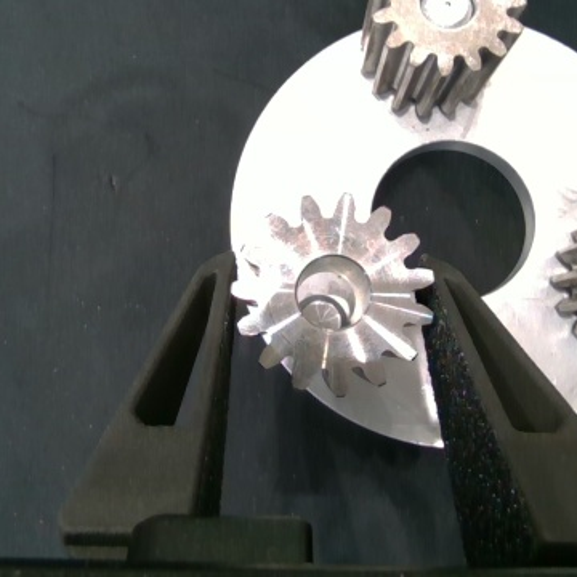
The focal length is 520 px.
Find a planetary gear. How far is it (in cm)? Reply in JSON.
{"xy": [436, 42], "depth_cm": 14.2}
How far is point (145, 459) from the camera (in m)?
0.071
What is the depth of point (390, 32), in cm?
14.6
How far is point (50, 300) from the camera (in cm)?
16.7
